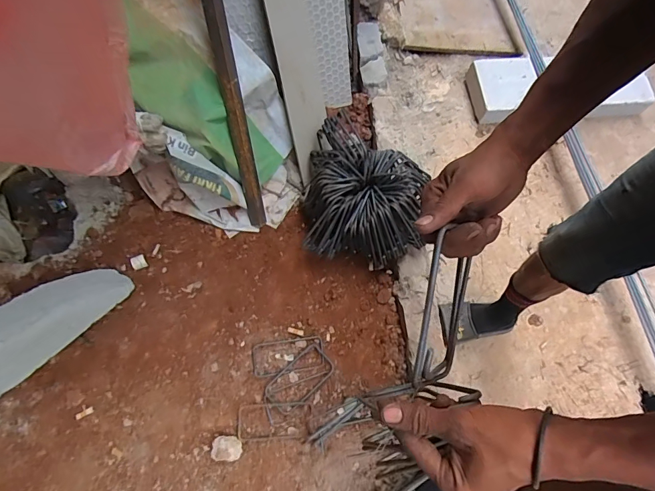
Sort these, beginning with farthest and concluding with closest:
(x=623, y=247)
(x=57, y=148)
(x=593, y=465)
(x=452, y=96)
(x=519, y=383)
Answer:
(x=452, y=96), (x=519, y=383), (x=623, y=247), (x=57, y=148), (x=593, y=465)

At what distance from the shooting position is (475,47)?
140.5 centimetres

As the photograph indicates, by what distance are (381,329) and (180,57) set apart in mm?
729

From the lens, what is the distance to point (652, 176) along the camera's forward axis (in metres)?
0.493

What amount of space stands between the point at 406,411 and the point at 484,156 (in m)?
0.224

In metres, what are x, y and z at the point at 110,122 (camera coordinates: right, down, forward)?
(-0.192, -0.109, 0.358)

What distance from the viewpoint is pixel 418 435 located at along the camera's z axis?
31.4cm

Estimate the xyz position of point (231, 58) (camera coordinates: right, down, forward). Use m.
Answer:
(-0.196, -0.385, 0.822)

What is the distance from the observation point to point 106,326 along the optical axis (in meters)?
0.882

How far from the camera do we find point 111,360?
84.9cm

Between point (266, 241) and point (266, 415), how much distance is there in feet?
1.276

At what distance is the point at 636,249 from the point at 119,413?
96.8 cm

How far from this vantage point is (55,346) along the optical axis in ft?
2.745

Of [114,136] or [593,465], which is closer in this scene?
[593,465]

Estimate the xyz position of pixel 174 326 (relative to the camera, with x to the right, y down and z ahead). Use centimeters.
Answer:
(-32.6, 17.4, 85.8)

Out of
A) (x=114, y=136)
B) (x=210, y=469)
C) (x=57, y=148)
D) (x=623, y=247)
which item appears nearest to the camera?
(x=57, y=148)

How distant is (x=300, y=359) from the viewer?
2.812 ft

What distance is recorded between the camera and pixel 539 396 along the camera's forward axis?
1.004 meters

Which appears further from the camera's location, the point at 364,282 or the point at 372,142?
the point at 372,142

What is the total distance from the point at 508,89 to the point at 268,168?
849 mm

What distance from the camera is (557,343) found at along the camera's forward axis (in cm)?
107.0

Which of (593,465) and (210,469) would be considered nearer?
(593,465)

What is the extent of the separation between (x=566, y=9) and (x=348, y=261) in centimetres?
149.1
